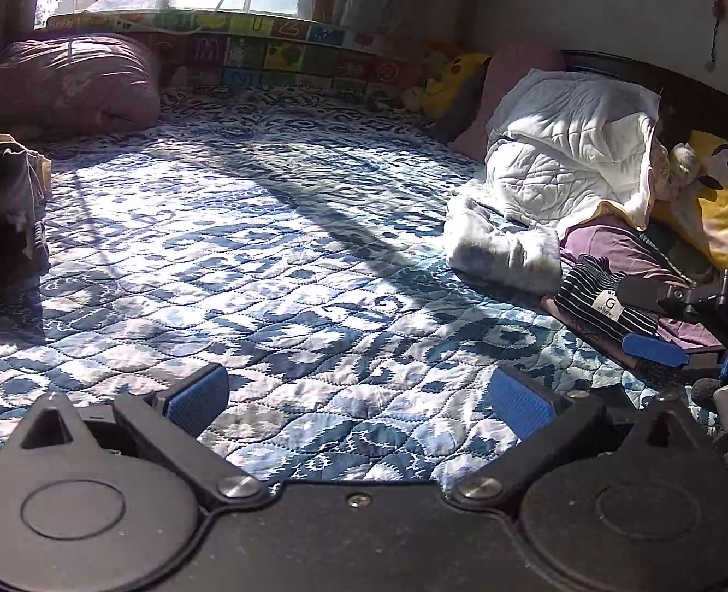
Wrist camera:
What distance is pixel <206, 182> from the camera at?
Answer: 81.2 cm
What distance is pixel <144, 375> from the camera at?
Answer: 36.8 cm
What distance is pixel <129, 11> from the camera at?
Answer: 117.6 cm
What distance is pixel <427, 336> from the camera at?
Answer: 52.2 cm
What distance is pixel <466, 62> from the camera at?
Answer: 164.6 cm
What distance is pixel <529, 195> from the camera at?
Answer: 95.6 cm
